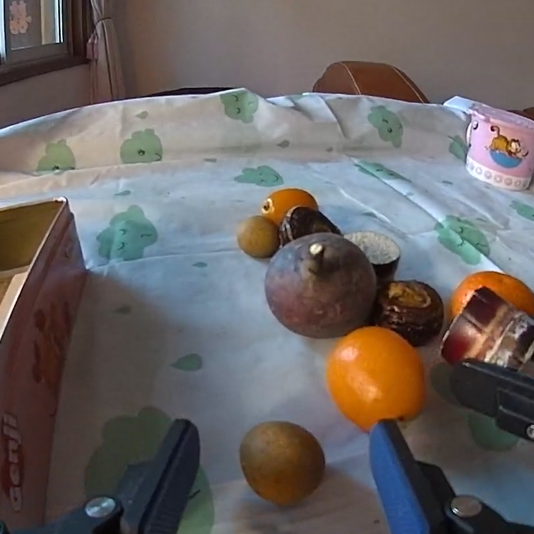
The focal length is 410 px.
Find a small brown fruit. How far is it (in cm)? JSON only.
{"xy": [282, 461], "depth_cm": 11.0}
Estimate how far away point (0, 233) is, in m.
0.199
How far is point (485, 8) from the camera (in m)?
1.720
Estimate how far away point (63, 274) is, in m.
0.174
